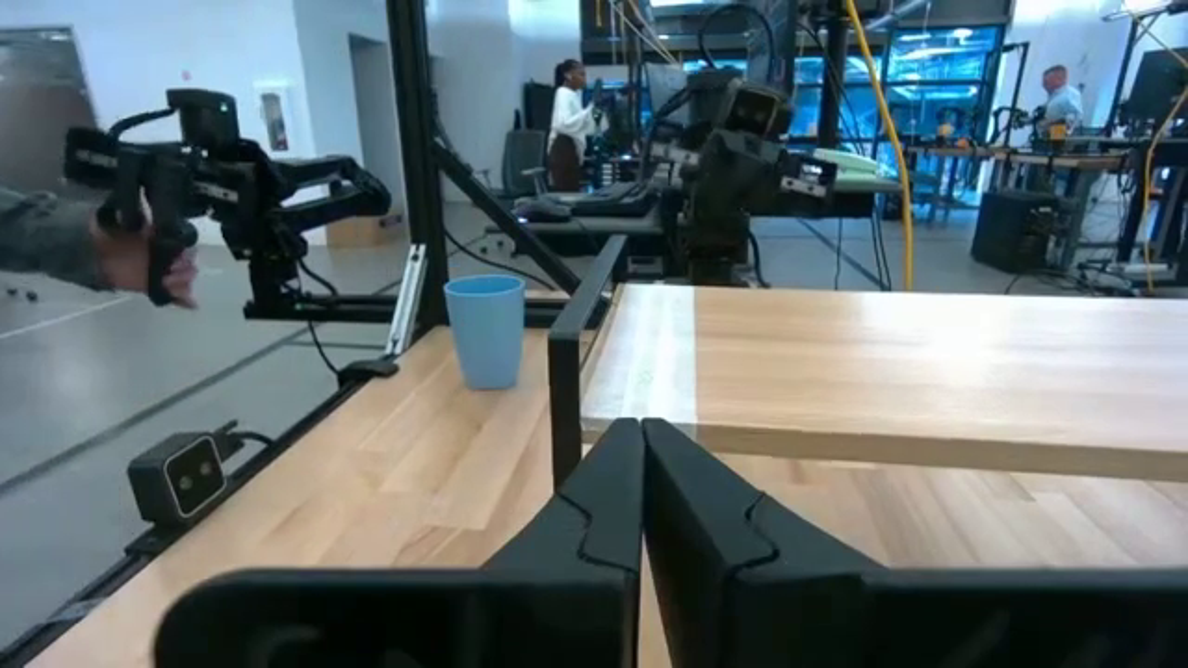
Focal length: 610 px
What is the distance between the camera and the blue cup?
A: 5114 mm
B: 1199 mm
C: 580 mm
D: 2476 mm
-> C: 580 mm
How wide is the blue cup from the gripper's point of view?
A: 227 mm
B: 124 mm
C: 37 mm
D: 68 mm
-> D: 68 mm
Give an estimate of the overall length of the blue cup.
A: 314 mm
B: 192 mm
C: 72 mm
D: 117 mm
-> D: 117 mm
